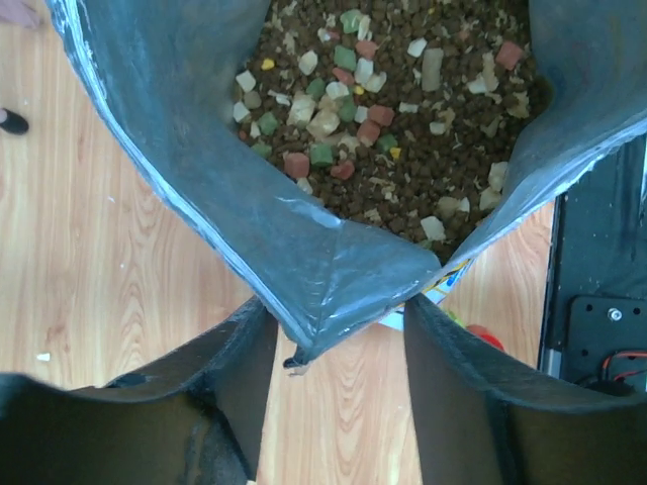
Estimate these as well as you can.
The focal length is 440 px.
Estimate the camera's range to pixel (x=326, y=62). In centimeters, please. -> 28.6 cm.
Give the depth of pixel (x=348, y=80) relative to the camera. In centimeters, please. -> 28.5 cm.
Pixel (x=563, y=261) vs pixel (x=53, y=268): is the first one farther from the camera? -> No.
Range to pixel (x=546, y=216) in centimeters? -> 37.4 cm.
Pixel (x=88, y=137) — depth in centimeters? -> 42.7 cm.
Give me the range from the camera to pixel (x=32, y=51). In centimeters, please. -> 42.9 cm.
